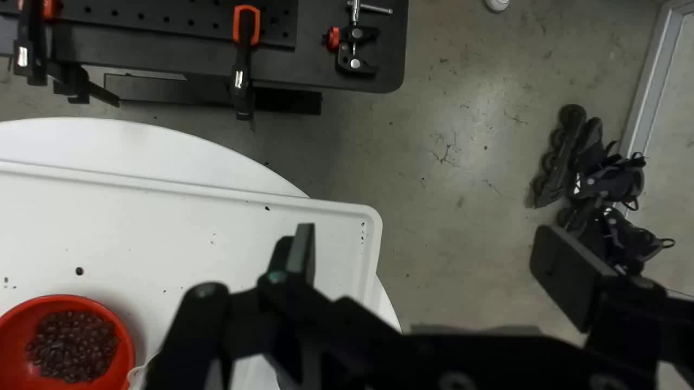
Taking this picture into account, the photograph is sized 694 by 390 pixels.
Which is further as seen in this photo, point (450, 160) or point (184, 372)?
point (450, 160)

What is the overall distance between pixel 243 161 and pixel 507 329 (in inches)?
54.04

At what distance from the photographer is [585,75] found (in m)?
1.479

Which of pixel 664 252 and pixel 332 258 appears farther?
pixel 664 252

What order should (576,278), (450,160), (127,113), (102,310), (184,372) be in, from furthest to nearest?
(450,160) → (127,113) → (102,310) → (576,278) → (184,372)

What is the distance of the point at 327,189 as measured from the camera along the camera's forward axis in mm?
1414

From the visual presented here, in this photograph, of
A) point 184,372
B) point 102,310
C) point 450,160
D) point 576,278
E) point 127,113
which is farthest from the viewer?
point 450,160

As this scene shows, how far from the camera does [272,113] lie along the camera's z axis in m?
1.359

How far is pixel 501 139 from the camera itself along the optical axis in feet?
4.886

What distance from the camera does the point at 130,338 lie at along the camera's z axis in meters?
0.510

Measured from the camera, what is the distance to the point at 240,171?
1.825 ft

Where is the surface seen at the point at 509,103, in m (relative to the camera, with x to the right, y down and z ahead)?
(0.587, -0.334, 1.433)

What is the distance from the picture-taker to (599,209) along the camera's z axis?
1.338 m

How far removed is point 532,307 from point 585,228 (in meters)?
0.380

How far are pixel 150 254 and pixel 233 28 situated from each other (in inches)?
12.58

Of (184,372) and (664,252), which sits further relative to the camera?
(664,252)

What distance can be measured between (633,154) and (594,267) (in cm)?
147.2

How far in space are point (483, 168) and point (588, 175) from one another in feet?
1.110

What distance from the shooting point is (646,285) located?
11.6cm

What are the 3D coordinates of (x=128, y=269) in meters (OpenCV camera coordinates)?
(-0.298, 0.101, 0.545)

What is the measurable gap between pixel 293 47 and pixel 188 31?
11.8cm

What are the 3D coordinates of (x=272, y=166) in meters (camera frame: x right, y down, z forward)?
(-0.257, -0.102, 1.381)

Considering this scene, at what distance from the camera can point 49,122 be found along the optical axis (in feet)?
1.693
